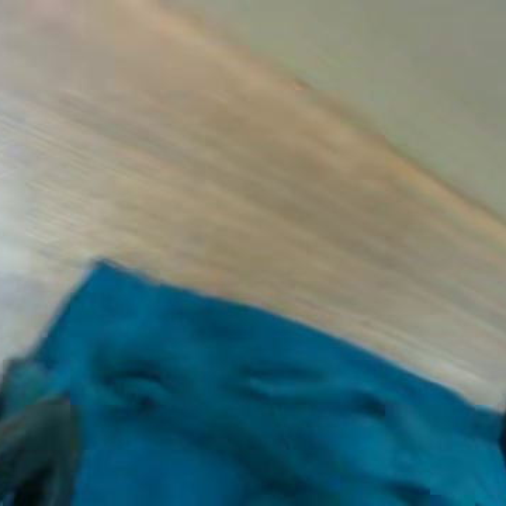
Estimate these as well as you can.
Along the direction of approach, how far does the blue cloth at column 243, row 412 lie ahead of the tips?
about 0.110 m
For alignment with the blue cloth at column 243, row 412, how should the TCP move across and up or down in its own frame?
0.028 m left, then 0.110 m down
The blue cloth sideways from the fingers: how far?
0.028 m left
